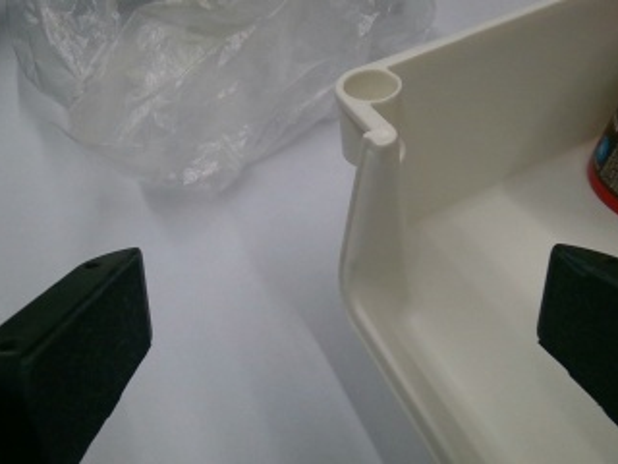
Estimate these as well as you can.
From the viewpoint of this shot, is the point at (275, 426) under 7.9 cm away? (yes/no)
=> No.
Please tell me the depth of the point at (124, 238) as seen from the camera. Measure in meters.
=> The camera is 0.202 m from the point at (124, 238).
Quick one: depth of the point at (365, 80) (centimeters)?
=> Depth: 12.6 cm.
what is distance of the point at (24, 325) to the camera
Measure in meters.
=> That's 0.061 m.
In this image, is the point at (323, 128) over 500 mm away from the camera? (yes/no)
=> No.
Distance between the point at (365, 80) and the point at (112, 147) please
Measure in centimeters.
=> Roughly 13.3 cm in a straight line.
